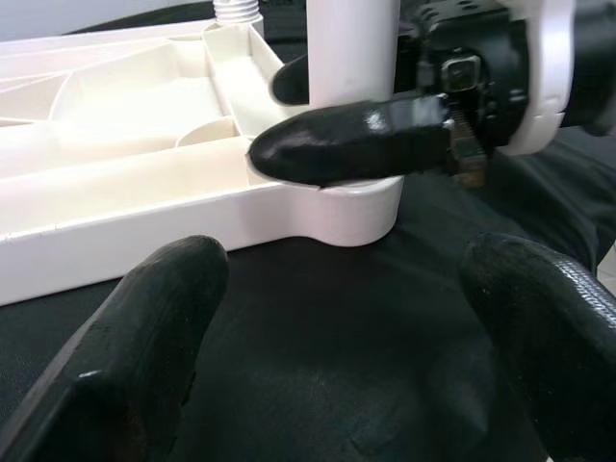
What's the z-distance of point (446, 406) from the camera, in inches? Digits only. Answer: 5.4
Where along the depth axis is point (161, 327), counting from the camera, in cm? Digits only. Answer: 6.5
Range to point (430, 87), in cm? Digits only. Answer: 13.3
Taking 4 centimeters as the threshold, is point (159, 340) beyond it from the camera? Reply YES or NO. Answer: YES
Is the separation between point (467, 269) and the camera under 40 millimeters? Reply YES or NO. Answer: NO
